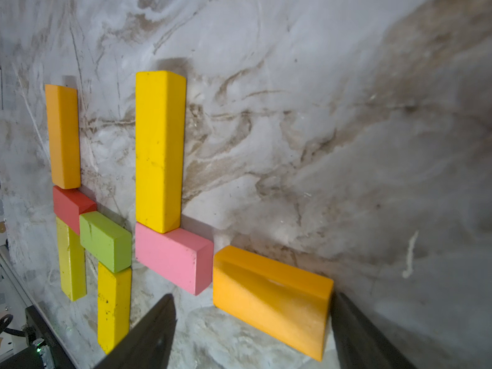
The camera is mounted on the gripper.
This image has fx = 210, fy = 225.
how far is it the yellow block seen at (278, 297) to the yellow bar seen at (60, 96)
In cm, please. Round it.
24 cm

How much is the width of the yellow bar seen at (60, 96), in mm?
28 mm

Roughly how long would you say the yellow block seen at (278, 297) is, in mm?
58 mm

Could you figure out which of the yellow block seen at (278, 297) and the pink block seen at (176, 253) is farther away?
The pink block

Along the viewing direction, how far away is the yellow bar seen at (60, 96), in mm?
187 mm

